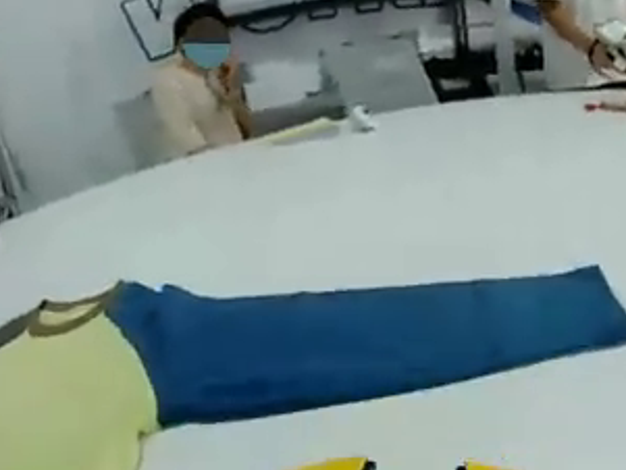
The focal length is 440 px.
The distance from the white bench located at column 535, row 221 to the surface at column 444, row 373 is 23.0 cm.
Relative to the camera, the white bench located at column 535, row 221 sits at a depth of 39.3 cm.
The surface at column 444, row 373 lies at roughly 23.8 cm from the camera.
